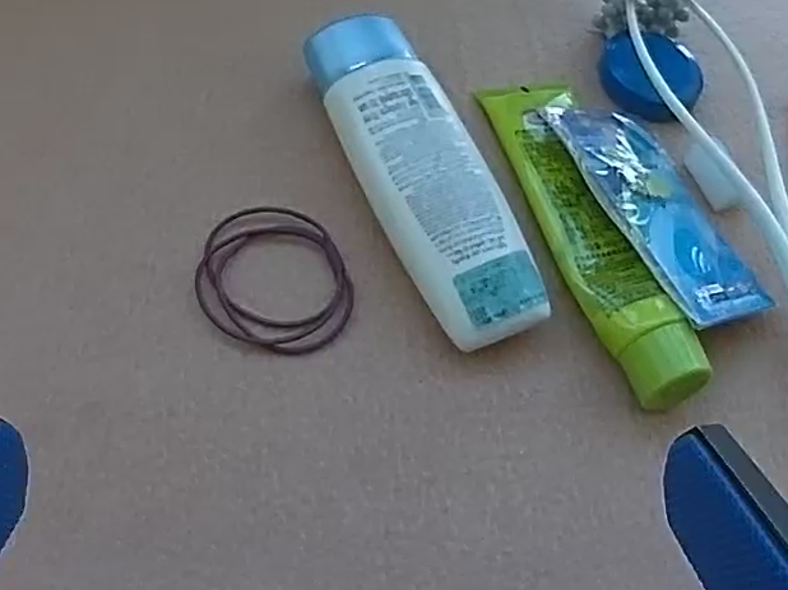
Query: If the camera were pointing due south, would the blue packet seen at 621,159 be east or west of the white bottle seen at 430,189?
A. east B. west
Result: B.
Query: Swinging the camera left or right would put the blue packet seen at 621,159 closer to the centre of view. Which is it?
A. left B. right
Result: B.
